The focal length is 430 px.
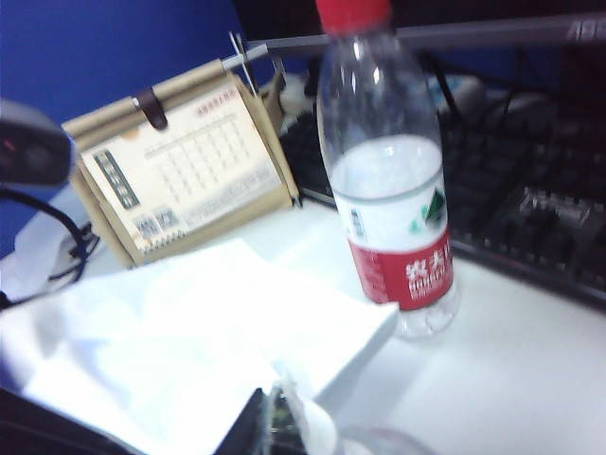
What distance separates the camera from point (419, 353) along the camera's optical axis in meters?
0.289

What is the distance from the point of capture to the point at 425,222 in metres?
0.232

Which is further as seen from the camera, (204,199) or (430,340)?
(204,199)

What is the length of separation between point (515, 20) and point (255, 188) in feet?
0.876

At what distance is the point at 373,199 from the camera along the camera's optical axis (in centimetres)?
22.2

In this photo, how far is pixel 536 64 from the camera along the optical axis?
1.451ft

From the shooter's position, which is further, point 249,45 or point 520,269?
point 249,45

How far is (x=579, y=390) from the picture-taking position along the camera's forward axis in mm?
243

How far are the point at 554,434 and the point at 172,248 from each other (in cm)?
35.7

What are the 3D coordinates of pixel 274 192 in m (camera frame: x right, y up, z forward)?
(-0.036, 0.035, 0.450)

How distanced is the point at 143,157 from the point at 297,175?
0.153m

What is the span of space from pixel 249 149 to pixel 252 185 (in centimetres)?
3.7

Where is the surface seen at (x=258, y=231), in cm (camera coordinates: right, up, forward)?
(-5.2, -0.6, 44.6)

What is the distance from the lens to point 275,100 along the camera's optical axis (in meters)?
0.620

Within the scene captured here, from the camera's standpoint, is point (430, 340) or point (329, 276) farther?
point (329, 276)

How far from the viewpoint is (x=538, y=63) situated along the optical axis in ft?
1.442

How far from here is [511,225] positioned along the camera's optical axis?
0.982 ft
